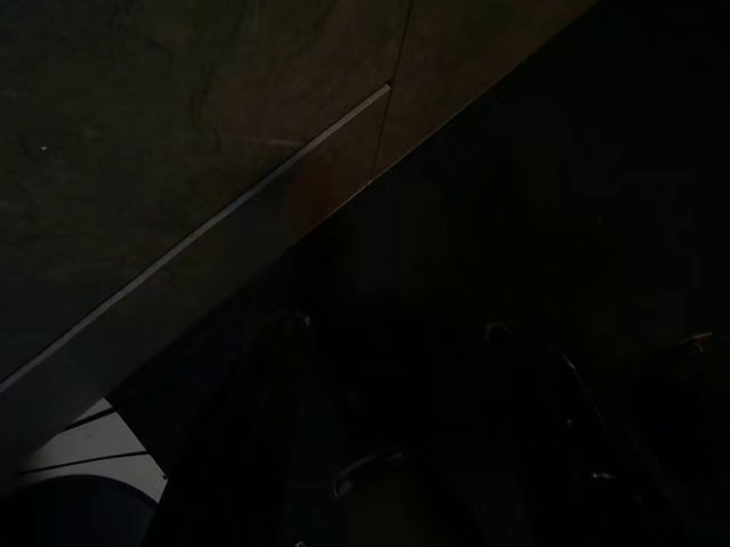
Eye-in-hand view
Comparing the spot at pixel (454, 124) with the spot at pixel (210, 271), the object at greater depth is the spot at pixel (454, 124).
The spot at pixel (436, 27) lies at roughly 35.2 centimetres from the camera.
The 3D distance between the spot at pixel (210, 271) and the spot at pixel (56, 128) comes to 28.8 centimetres.
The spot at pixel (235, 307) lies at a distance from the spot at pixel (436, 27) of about 46.9 centimetres.
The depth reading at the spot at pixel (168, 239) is 32.2 centimetres.
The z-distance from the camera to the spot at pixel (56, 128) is 17.2 centimetres.
